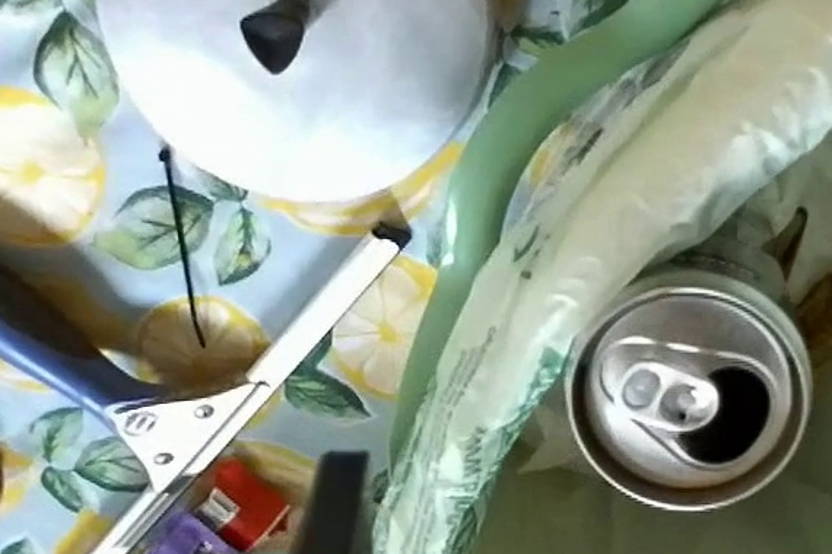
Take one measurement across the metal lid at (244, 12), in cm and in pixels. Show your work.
Physical size ≈ 14.9 cm
Opposite edges: (99, 12), (491, 12)
Size in pixels = 491 - 99 = 392 px
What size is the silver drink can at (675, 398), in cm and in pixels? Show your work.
Physical size ≈ 5.7 cm
Opposite edges: (583, 456), (794, 325)
Size in pixels = sqrt((794 - 583)^2 + (456 - 325)^2) = 248 px
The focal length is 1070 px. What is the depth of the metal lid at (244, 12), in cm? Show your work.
Depth = focal length * physical size / size in pixels = 1070 * 14.9 / 392 = 40.7 cm
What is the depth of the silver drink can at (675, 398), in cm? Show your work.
Depth = focal length * physical size / size in pixels = 1070 * 5.7 / 248 = 24.6 cm
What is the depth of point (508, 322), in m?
0.251
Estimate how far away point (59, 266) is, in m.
0.492
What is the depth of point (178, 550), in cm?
54.2
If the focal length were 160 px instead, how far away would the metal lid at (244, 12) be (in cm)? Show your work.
Depth = focal length * physical size / size in pixels = 160 * 14.9 / 392 = 6.1 cm
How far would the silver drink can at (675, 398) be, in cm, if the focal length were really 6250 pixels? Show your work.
Depth = focal length * physical size / size in pixels = 6250 * 5.7 / 248 = 143.6 cm
